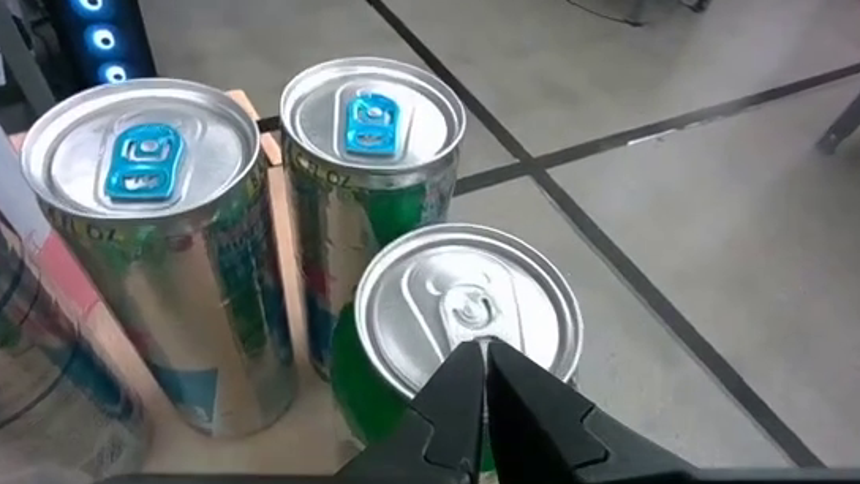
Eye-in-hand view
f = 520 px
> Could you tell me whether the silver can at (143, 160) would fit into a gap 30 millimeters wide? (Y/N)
N
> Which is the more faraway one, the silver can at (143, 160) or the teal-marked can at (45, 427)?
the teal-marked can
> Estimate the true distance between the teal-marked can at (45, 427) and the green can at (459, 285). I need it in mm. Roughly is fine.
128 millimeters
